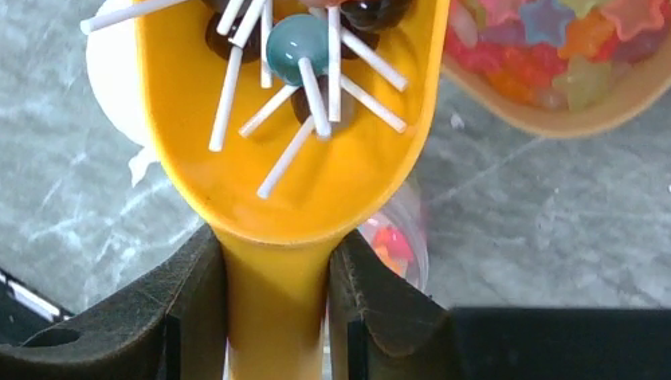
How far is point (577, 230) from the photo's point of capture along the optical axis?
0.28m

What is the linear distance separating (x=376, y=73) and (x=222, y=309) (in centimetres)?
6.1

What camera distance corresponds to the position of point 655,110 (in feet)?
0.82

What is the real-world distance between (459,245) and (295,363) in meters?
0.17

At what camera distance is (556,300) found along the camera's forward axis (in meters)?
0.29

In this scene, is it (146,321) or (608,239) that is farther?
(608,239)

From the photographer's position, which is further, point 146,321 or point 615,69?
point 615,69

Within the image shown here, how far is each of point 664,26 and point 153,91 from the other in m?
0.19

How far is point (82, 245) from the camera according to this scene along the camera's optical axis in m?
0.33

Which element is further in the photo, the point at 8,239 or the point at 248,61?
the point at 8,239

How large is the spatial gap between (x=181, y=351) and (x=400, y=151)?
0.187 ft

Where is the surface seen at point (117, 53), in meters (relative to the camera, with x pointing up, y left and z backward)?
(0.063, 0.101, -0.261)

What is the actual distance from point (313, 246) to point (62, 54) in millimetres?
220

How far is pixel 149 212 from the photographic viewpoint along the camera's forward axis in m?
0.31

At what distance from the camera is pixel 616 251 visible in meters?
0.28

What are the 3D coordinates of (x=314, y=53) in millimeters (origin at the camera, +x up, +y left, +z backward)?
(28, 4, -117)

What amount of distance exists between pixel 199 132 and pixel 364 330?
67 millimetres

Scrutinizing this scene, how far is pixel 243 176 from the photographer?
0.13 meters

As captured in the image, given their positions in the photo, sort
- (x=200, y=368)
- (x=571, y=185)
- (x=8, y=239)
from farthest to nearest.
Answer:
1. (x=8, y=239)
2. (x=571, y=185)
3. (x=200, y=368)

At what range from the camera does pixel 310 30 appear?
11.6 centimetres

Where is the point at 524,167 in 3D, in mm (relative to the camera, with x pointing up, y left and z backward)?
(11, -85, -267)

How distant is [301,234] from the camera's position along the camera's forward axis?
117mm

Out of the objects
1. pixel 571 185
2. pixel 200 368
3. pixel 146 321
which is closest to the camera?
pixel 146 321
